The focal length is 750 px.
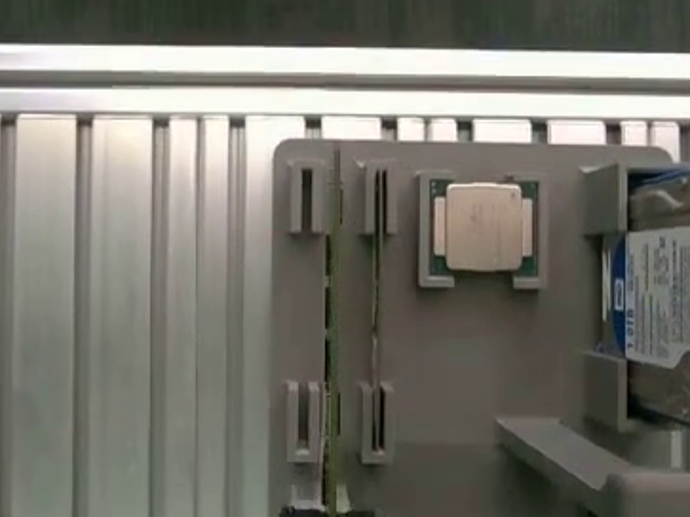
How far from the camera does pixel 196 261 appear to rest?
385 millimetres

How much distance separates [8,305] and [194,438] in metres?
0.118

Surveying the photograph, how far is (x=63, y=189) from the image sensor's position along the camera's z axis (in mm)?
378

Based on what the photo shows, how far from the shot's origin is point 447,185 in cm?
37.9

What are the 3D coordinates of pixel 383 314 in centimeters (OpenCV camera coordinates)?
(1.9, 2.8, 38.3)

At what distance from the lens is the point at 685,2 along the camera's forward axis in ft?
4.312

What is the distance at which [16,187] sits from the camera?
1.238 ft

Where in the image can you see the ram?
[337,341]

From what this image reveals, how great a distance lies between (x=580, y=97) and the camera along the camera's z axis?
407mm

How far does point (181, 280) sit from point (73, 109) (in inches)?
4.15

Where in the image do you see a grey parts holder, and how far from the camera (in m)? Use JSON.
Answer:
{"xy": [447, 379], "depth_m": 0.386}

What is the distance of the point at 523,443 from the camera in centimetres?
35.3

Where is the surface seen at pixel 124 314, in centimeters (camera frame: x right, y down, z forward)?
(-11.4, 2.9, 38.0)

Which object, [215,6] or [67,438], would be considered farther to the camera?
[215,6]

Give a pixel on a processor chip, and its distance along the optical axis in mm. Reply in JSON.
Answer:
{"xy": [485, 229], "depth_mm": 376}

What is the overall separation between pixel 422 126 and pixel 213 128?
110 millimetres

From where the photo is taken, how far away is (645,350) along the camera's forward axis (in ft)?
1.131

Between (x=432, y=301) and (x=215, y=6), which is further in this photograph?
(x=215, y=6)

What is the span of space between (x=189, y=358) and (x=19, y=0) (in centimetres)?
103.9

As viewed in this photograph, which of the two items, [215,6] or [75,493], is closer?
[75,493]
